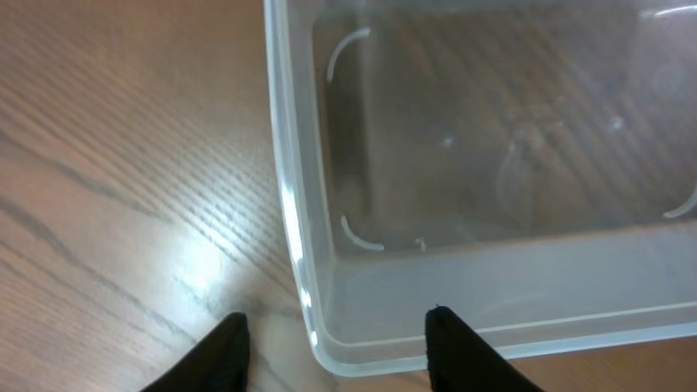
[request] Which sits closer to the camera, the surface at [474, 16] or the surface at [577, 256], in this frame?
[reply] Going with the surface at [474, 16].
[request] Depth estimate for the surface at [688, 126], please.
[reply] About 254 millimetres.
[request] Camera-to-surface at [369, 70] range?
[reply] I'd say 230 millimetres.
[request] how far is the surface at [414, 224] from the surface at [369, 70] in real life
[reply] My estimate is 110 millimetres.
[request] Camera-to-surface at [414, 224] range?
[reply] 260 millimetres from the camera.
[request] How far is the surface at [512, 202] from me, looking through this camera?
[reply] Estimated at 261 millimetres.
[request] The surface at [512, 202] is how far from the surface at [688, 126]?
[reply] approx 135 millimetres
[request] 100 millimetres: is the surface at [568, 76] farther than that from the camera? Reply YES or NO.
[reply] YES
